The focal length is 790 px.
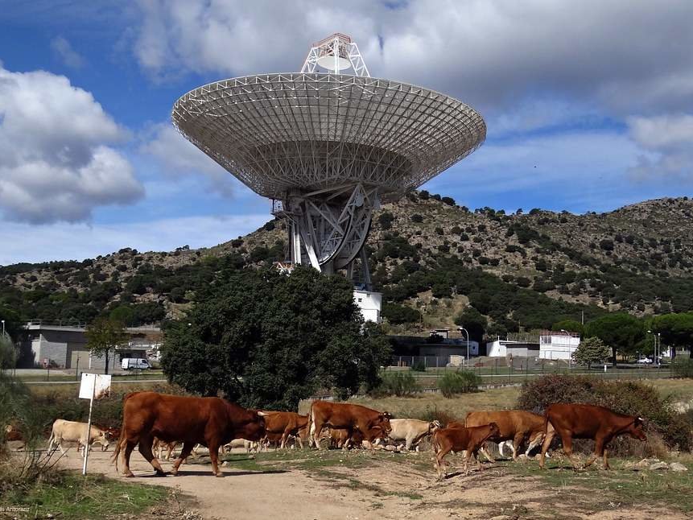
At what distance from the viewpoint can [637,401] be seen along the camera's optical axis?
24.4 m

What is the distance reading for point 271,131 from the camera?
57527mm

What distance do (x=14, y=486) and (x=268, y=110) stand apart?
4523cm

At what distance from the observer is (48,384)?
154 feet

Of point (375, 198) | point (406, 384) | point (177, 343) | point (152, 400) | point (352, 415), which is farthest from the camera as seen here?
point (375, 198)

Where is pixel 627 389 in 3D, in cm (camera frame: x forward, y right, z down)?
(2617, 936, 430)

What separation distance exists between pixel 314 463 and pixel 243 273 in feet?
115

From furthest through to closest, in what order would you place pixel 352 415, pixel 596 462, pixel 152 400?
pixel 352 415 > pixel 596 462 > pixel 152 400

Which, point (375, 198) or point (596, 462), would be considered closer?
point (596, 462)

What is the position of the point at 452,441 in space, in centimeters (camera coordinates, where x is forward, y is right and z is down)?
(1655, 223, 381)

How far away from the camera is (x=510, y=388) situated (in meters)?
56.2

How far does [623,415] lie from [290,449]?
28.5ft

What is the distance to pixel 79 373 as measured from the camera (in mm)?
62580

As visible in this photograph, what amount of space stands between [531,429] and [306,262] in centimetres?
5119

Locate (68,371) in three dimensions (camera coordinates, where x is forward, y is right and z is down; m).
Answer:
(65.23, -22.80, 9.15)

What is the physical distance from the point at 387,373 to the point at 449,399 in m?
9.82

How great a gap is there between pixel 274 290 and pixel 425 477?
2909cm

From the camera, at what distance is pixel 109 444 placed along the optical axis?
22465mm

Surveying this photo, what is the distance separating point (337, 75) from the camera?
175 ft

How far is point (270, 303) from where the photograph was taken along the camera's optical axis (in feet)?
139

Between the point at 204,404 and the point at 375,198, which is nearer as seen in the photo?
the point at 204,404

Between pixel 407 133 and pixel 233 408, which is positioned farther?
pixel 407 133

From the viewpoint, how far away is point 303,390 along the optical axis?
3941 centimetres
